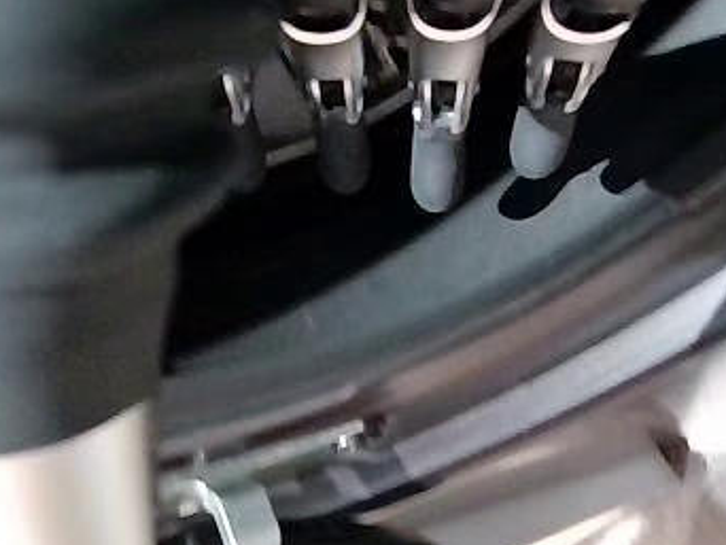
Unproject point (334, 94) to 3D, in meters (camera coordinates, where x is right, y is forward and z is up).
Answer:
(-0.006, 0.142, 0.036)

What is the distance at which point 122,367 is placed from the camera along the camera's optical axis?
6.3 cm

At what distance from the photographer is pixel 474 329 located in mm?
180

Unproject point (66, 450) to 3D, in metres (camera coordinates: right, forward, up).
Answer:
(-0.029, 0.063, -0.017)

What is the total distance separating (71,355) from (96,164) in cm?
1.8

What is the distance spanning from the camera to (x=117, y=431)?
0.217ft

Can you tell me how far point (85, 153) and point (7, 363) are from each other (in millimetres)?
20

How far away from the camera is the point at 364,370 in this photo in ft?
0.58

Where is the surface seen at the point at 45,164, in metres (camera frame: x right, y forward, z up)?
(-0.024, 0.051, 0.008)

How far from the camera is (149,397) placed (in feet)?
0.22

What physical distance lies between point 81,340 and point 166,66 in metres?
0.03

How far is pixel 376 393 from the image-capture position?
17.7 centimetres

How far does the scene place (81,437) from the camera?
6.3 cm

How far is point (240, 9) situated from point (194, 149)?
0.46 inches

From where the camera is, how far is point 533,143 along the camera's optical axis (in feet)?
0.49

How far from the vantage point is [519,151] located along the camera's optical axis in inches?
5.96
